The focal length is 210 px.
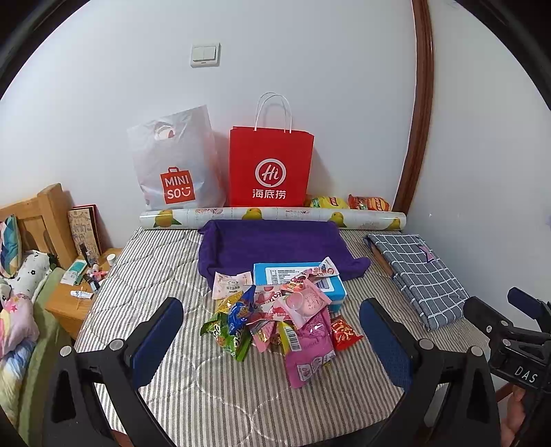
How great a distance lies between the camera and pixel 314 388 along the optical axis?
0.819 feet

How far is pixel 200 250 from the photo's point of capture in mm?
446

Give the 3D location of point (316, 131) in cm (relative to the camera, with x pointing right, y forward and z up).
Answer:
(14.6, 62.6, 35.8)

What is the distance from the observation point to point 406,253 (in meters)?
0.52

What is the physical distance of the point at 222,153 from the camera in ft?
2.06

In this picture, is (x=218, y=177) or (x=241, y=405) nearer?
(x=241, y=405)

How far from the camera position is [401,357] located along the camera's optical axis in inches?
2.40

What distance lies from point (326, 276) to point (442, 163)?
2.147ft

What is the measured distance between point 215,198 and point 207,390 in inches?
19.48

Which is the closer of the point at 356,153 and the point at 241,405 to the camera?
the point at 241,405

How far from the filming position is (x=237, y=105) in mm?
549

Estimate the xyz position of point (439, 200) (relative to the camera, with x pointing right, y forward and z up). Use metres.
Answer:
(0.621, 0.595, 0.144)

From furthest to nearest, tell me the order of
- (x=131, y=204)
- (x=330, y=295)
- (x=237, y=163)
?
(x=131, y=204), (x=237, y=163), (x=330, y=295)

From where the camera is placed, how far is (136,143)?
0.45m

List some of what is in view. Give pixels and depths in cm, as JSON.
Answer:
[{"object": "purple tray", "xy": [268, 241], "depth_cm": 55.4}, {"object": "blue box", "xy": [336, 293], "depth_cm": 34.4}]

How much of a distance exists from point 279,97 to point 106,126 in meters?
0.60

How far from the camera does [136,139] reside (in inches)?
17.32

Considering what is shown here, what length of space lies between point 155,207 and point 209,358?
45.0 centimetres
